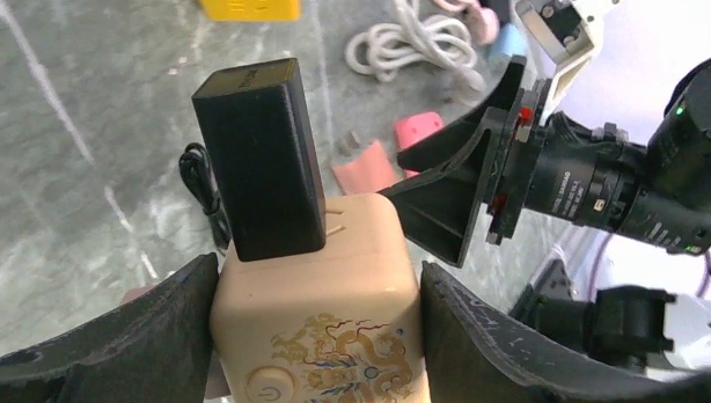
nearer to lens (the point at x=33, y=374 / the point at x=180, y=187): The point at x=33, y=374
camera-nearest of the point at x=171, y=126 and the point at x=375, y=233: The point at x=375, y=233
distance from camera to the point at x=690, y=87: 230 mm
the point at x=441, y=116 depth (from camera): 501 mm
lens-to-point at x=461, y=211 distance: 301 mm
